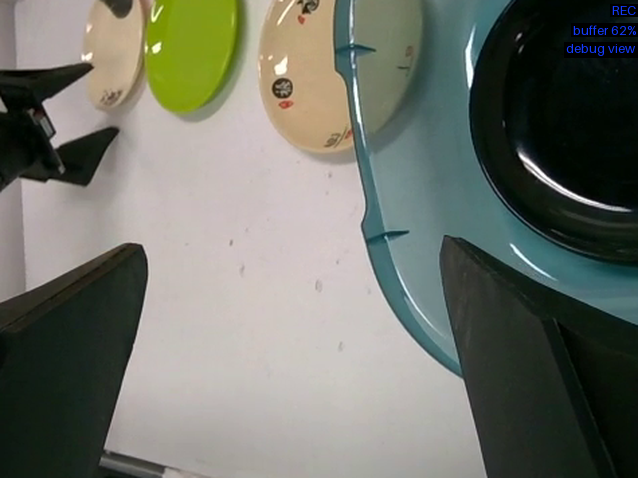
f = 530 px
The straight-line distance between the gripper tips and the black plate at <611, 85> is 18 centimetres.
